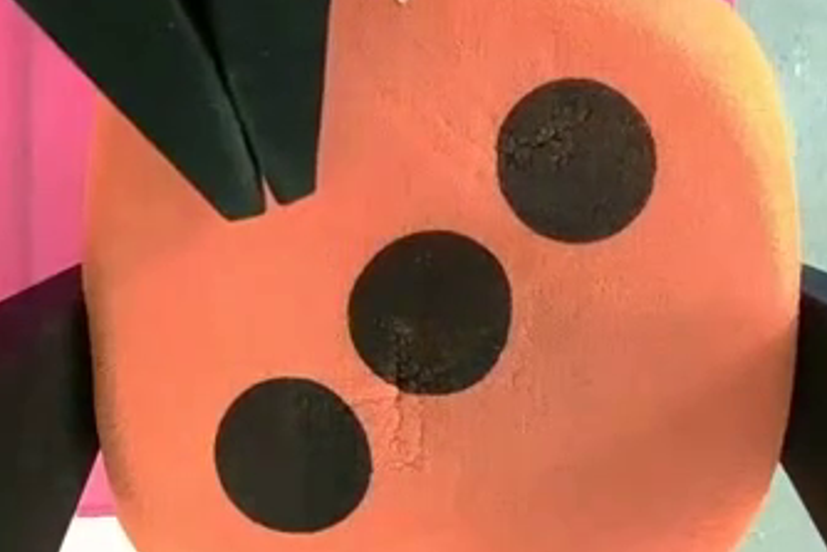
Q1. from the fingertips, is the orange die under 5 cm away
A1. yes

